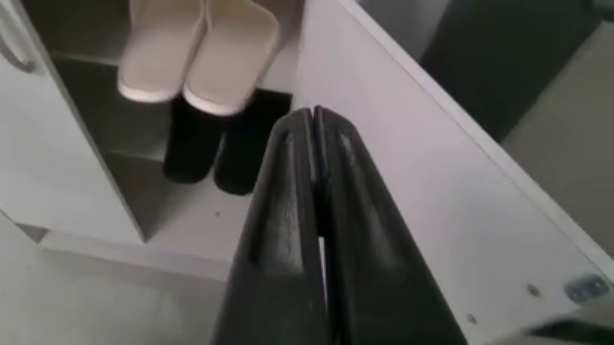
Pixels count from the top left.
Query: please estimate depth for the surface at (20, 66)
(in millimeters)
Result: Around 469 mm.
Query: Any idea how far the surface at (61, 321) is from the surface at (44, 179)? (in millimeters)
Result: Around 449 mm.
Query: please estimate depth for the surface at (44, 179)
(in millimeters)
Result: Around 733 mm.
Query: How far is the surface at (61, 321) from me, looking through this camera? (in millimeters)
Result: Around 1034 mm.
Query: Can you tell me which is farther away, the surface at (212, 262) or the surface at (525, 14)?
Result: The surface at (212, 262).
